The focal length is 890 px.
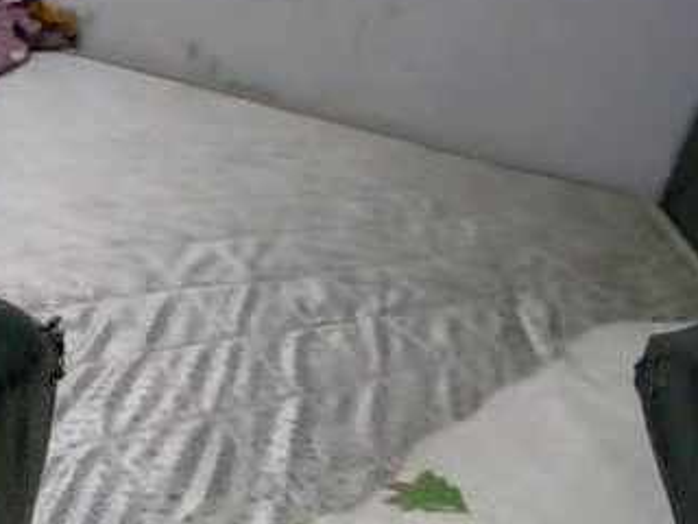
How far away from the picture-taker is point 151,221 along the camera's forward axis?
3.296 feet

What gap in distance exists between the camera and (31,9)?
144.7cm

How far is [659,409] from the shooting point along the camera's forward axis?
10.4cm

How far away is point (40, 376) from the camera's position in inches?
3.63

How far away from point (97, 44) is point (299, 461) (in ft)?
3.503

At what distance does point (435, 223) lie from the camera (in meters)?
1.223

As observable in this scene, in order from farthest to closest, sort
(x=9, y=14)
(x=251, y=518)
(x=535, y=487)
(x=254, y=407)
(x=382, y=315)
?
(x=9, y=14)
(x=382, y=315)
(x=254, y=407)
(x=251, y=518)
(x=535, y=487)

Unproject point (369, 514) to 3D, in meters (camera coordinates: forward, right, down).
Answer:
(0.475, 0.011, 0.137)

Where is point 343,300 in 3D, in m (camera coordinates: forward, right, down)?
(0.957, -0.008, 0.043)

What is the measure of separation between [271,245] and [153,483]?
452mm

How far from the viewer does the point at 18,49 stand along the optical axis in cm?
140.1

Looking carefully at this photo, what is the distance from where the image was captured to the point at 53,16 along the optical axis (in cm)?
146.4

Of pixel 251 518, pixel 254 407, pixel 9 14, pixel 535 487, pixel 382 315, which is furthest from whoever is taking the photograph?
pixel 9 14

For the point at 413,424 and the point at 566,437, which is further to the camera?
the point at 413,424

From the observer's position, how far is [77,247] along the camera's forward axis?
2.972 ft

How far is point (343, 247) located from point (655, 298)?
0.425 m

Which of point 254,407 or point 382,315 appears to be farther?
point 382,315

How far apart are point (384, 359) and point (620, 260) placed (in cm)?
54.0

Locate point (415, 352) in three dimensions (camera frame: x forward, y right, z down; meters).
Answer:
(0.897, 0.065, 0.093)

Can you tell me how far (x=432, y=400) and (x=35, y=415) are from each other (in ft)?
2.469

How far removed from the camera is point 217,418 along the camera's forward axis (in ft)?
2.335

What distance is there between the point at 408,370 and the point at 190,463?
27.8 cm

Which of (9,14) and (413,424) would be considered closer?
(413,424)
